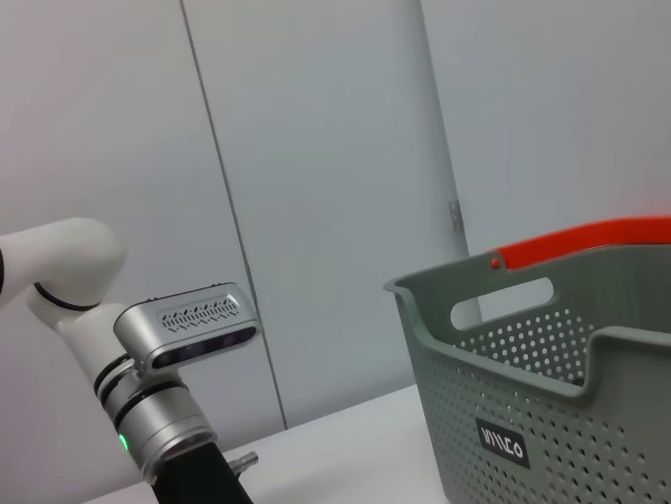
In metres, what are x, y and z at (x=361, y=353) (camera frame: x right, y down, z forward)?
(0.035, 0.138, 0.913)

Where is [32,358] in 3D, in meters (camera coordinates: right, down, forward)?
(-0.348, 0.122, 0.794)

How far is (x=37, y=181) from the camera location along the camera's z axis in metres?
0.783

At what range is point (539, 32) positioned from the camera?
0.714 meters

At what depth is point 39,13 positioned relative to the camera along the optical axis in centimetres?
77.2

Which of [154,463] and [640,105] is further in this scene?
[640,105]

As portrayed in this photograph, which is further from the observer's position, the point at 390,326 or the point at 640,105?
the point at 390,326

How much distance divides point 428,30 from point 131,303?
0.514 m

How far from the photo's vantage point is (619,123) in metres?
0.645

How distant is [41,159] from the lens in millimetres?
784

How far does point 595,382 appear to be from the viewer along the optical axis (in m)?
0.331

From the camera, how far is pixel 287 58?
860 mm

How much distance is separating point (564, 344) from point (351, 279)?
332mm

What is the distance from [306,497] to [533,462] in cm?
30.3

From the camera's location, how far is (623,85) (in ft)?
2.070

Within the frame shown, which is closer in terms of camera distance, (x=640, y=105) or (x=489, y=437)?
(x=489, y=437)

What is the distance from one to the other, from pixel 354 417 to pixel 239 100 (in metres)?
0.417

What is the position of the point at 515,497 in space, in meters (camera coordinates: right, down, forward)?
(0.116, 0.159, 0.438)

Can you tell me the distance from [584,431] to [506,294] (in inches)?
22.05

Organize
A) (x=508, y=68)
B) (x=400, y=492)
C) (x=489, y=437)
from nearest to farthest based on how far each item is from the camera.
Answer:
(x=489, y=437) → (x=400, y=492) → (x=508, y=68)

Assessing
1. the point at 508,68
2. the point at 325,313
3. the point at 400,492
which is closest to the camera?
the point at 400,492

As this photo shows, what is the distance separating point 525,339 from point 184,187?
444mm

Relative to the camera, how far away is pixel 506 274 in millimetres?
630
